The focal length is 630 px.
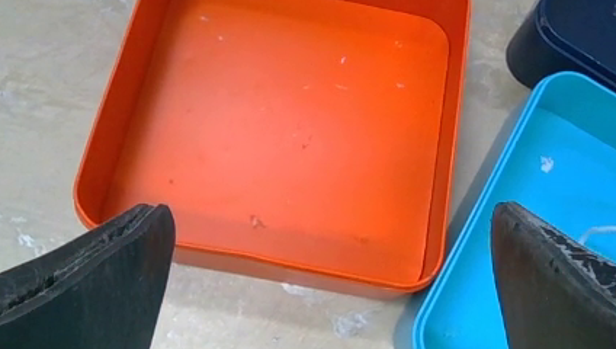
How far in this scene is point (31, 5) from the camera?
1.307 ft

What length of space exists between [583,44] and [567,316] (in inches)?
14.16

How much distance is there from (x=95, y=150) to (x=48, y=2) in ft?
0.438

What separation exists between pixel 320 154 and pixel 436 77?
0.091 meters

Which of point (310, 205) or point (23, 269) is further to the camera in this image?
point (310, 205)

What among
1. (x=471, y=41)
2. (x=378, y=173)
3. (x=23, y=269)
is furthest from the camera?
(x=471, y=41)

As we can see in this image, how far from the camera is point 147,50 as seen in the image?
0.376m

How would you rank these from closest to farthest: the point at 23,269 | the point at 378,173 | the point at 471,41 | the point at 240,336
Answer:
the point at 23,269 → the point at 240,336 → the point at 378,173 → the point at 471,41

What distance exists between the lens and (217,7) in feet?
1.312

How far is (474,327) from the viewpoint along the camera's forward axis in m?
0.353

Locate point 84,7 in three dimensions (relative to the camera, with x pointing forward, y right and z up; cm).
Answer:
(39.9, -14.0, 10.6)

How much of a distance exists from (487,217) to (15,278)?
12.12 inches

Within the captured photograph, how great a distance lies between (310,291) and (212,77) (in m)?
0.141

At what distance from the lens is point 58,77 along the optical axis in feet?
1.267

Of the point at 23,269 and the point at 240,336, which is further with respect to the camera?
the point at 240,336

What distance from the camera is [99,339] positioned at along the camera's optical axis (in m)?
0.112

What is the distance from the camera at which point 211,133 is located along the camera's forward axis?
1.241 feet

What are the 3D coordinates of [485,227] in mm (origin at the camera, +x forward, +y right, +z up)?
(366, 106, -31)

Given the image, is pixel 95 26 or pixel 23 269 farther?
pixel 95 26

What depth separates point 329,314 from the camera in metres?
0.355

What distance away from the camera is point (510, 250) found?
12.9 centimetres

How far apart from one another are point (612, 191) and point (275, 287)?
0.214m

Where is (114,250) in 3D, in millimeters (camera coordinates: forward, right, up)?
(117, -34, -13)
